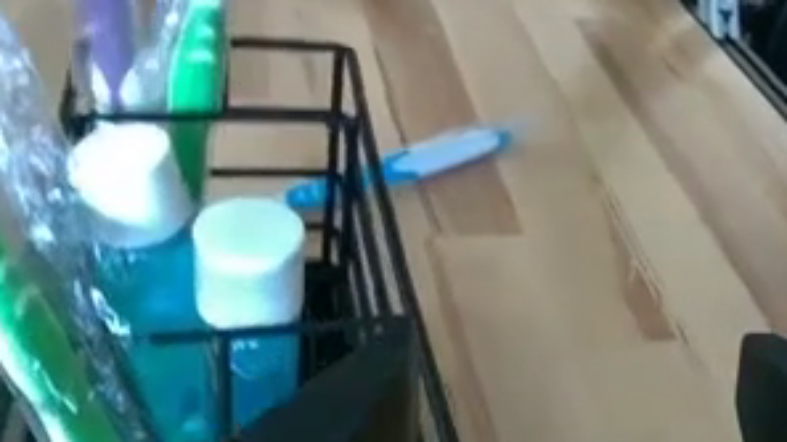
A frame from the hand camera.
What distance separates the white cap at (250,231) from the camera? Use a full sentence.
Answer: From the lens, the white cap at (250,231) is about 7.0 inches away.
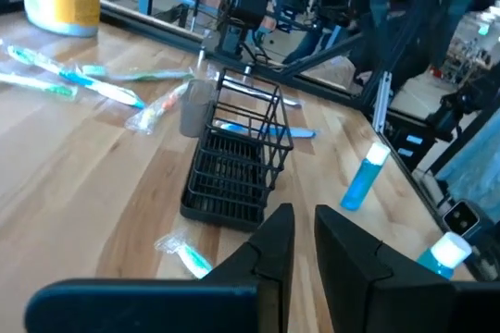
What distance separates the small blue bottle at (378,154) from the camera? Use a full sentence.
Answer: From the lens, the small blue bottle at (378,154) is about 14.0 inches away.
